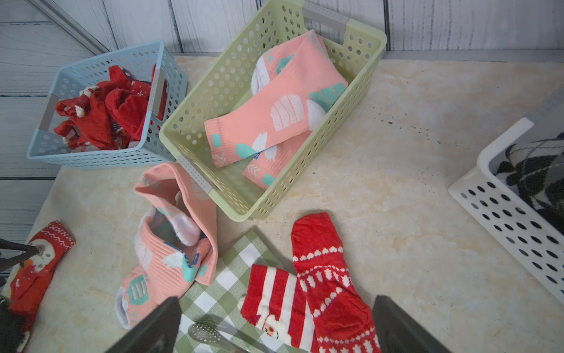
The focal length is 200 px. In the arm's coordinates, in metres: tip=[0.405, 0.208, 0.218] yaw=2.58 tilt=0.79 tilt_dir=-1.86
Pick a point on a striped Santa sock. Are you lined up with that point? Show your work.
Striped Santa sock: at (273, 306)
Spot straight below the gripper: (316, 269)
Gap right in the picture ≈ -0.057 m
Gap up in the picture ≈ -0.044 m
Picture right, in the arm's axes = (cos(yaw), sin(yaw)) = (cos(2.58), sin(2.58)) = (-0.846, 0.533)
Picture up, in the arm's axes = (-sin(yaw), cos(yaw)) = (-0.533, -0.846)
Move = gap right × picture right + gap up × picture up = -0.057 × (-0.846, 0.533) + (-0.044) × (-0.533, -0.846) = (0.072, 0.007) m
Goal = tip + move = (0.405, 0.208) + (0.072, 0.007) = (0.477, 0.215) m
Length of the move = √(0.072² + 0.007²) = 0.072 m
Lined up (within 0.02 m)? 0.072 ≥ 0.02, so no
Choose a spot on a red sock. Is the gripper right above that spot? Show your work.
Red sock: at (343, 321)
Spot straight below the gripper: (316, 269)
Gap right in the picture ≈ 0.031 m
Gap up in the picture ≈ -0.054 m
Picture right, in the arm's axes = (cos(yaw), sin(yaw)) = (cos(2.58), sin(2.58)) = (-0.846, 0.533)
Picture up, in the arm's axes = (-sin(yaw), cos(yaw)) = (-0.533, -0.846)
Move = gap right × picture right + gap up × picture up = 0.031 × (-0.846, 0.533) + (-0.054) × (-0.533, -0.846) = (0.003, 0.062) m
Goal = tip + move = (0.405, 0.208) + (0.003, 0.062) = (0.408, 0.270) m
Length of the move = √(0.003² + 0.062²) = 0.062 m
Lined up (within 0.02 m)? 0.062 ≥ 0.02, so no
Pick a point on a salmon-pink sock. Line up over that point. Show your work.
Salmon-pink sock: at (279, 114)
Spot straight below the gripper: (316, 269)
Gap right in the picture ≈ -0.041 m
Gap up in the picture ≈ 0.206 m
Picture right, in the arm's axes = (cos(yaw), sin(yaw)) = (cos(2.58), sin(2.58)) = (-0.846, 0.533)
Picture up, in the arm's axes = (-sin(yaw), cos(yaw)) = (-0.533, -0.846)
Move = gap right × picture right + gap up × picture up = -0.041 × (-0.846, 0.533) + 0.206 × (-0.533, -0.846) = (-0.075, -0.196) m
Goal = tip + move = (0.405, 0.208) + (-0.075, -0.196) = (0.330, 0.012) m
Length of the move = √((-0.075)² + (-0.196)²) = 0.210 m
Lined up already (within 0.02 m)? 0.210 ≥ 0.02, so no
